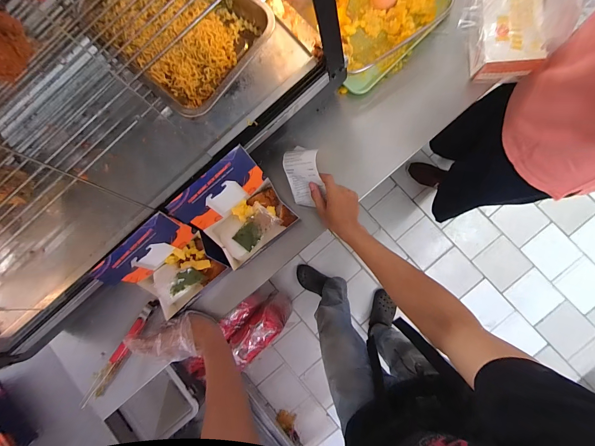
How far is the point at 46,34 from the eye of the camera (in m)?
0.446

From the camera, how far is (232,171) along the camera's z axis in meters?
0.537

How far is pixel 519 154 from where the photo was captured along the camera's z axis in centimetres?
65.4

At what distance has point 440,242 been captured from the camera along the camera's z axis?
145.2 cm

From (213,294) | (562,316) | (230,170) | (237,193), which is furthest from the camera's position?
(562,316)

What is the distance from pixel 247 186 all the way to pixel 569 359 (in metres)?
1.775

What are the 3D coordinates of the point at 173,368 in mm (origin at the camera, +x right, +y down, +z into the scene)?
(-495, 580, 1141)

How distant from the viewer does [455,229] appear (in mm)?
1444

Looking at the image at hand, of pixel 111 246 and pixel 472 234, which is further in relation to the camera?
pixel 472 234

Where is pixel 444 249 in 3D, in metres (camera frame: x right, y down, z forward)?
(0.742, 0.133, 1.451)

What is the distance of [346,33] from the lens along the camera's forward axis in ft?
2.054

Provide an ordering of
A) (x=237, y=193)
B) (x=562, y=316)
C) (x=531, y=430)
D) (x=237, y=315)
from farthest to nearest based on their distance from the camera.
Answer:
1. (x=562, y=316)
2. (x=237, y=315)
3. (x=237, y=193)
4. (x=531, y=430)

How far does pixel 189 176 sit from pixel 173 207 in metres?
0.064

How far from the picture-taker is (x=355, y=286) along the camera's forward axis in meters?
1.479

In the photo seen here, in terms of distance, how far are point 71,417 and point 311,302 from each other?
1.025 meters

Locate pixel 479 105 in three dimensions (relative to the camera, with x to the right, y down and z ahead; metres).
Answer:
(0.577, -0.374, 0.908)

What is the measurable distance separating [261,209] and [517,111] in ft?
2.024

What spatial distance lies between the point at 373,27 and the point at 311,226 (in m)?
0.474

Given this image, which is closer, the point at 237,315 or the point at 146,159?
the point at 146,159

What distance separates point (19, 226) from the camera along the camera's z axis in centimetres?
57.5

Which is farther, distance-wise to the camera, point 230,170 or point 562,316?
point 562,316

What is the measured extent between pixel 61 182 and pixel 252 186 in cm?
36.2

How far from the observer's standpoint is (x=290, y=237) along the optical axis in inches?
27.41
